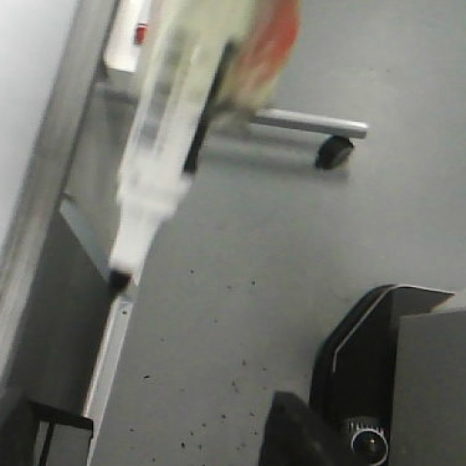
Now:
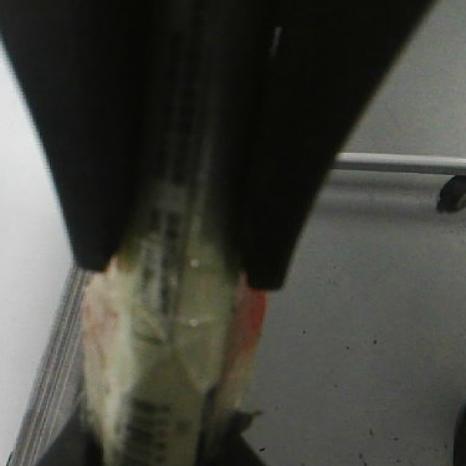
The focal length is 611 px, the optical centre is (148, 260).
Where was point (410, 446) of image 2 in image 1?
[276, 375]
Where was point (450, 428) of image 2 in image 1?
[310, 359]
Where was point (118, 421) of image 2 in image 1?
moved
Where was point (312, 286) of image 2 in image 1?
[201, 230]
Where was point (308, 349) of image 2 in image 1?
[194, 288]
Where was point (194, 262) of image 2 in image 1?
moved
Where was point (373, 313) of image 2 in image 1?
[253, 257]
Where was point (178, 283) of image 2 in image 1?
moved
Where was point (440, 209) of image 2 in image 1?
[317, 166]
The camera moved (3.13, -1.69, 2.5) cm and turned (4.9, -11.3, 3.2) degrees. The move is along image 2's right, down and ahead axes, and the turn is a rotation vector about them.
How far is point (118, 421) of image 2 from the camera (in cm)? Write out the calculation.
In image 1: it moved, so can't triangulate
Depth ≈ 8.3 cm
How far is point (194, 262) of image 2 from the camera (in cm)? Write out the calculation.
In image 1: it moved, so can't triangulate
Depth ≈ 7.3 cm
